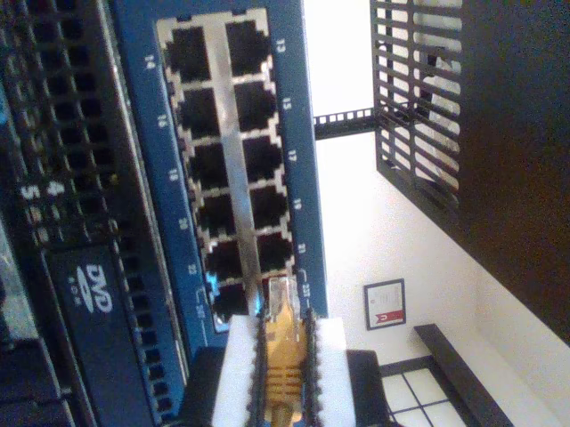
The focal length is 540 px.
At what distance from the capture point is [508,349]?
4.682m

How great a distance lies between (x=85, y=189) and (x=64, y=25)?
0.036m

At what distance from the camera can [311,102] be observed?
141 mm

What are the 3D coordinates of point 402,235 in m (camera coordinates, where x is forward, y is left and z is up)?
(4.800, -0.976, -0.208)

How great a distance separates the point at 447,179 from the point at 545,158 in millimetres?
139

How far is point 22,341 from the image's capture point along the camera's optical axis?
5.32 inches

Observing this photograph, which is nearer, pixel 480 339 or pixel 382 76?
pixel 382 76

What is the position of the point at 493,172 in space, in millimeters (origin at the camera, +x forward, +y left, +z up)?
(365, -135, 27)

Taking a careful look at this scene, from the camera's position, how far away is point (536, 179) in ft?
1.042

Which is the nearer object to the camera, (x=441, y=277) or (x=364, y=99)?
(x=364, y=99)

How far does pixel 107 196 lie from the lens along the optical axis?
5.04 inches

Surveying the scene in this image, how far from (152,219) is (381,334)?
17.866 ft

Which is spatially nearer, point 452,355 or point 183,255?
point 183,255

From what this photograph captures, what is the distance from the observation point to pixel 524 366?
14.655ft

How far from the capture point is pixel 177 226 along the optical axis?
0.146 metres

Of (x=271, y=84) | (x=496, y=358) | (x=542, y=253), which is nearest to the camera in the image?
(x=271, y=84)

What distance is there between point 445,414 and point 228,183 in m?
4.785

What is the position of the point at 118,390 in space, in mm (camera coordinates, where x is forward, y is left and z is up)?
(148, 47, -49)

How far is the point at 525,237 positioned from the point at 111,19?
29.2cm

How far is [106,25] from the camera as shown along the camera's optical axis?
116 millimetres

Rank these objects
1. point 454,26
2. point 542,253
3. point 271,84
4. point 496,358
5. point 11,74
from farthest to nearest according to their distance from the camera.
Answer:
point 496,358 → point 454,26 → point 542,253 → point 271,84 → point 11,74

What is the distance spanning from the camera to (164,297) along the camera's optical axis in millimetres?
141

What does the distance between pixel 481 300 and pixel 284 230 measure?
5.381 meters
